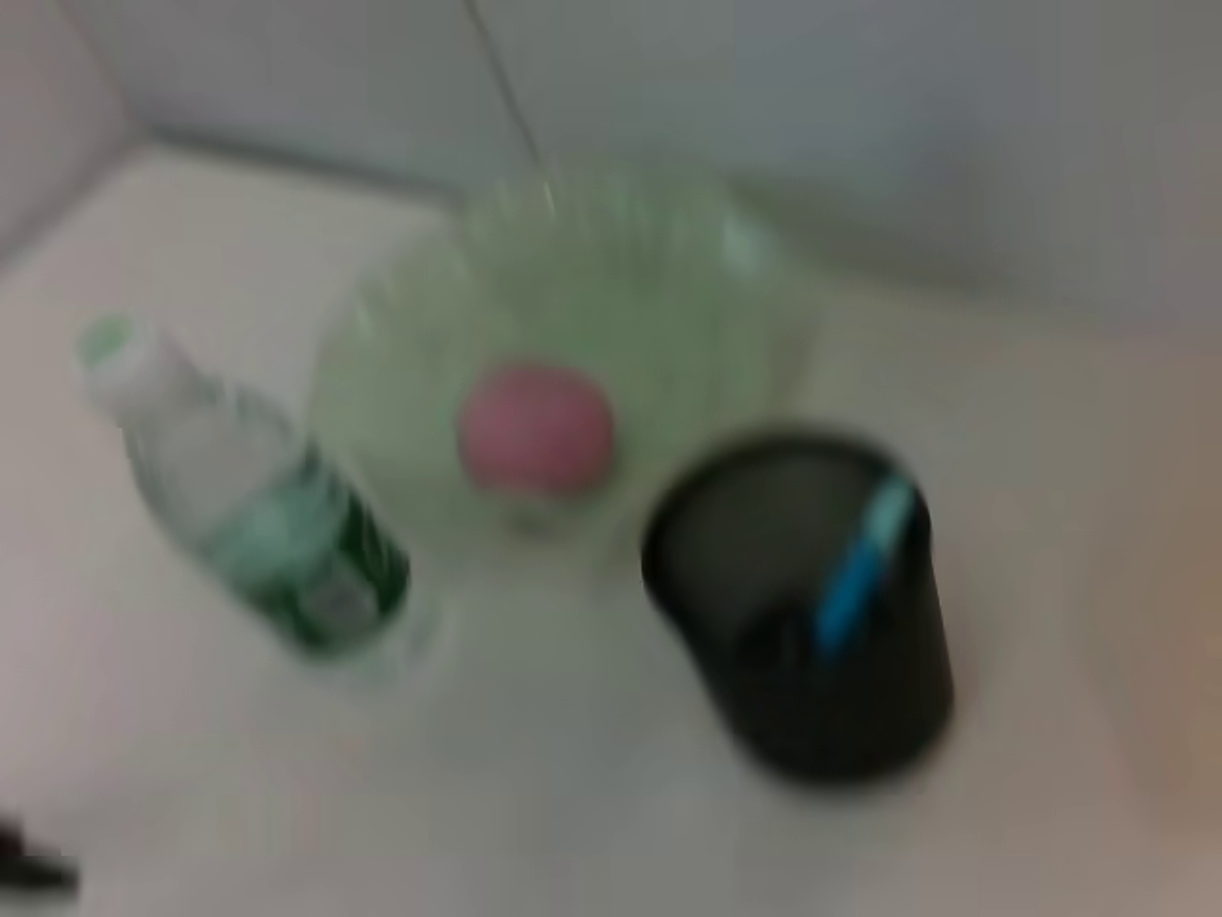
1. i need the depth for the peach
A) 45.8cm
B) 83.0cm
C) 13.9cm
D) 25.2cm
A)
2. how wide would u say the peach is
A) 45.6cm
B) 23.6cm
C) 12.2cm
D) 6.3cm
D)
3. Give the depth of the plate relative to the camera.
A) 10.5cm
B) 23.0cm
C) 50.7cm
C)
